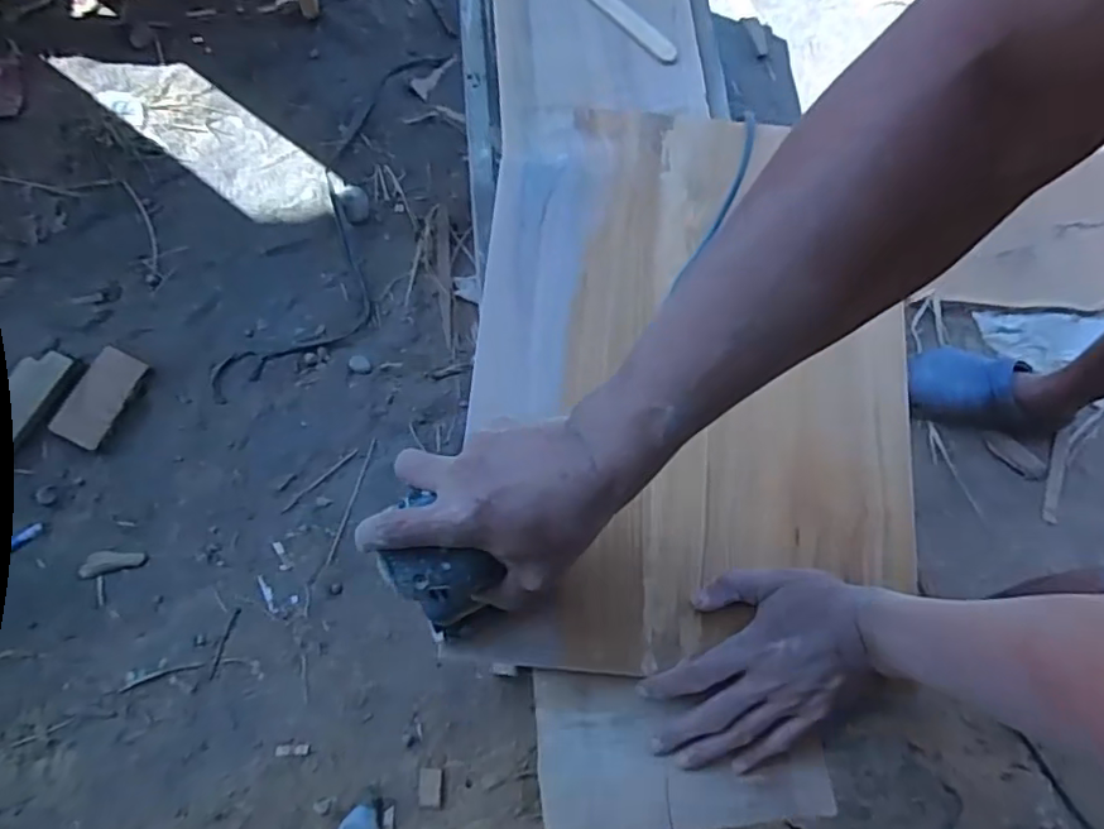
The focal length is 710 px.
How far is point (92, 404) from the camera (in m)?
1.01
